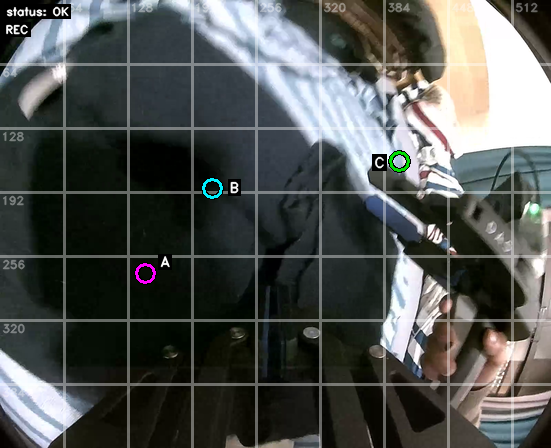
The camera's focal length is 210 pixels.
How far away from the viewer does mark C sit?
Mark C sits about 425 millimeters away.

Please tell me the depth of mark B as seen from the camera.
The camera is 131 millimeters from mark B.

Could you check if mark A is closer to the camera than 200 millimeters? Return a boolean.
True

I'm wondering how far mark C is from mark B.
It comes to 473 millimeters.

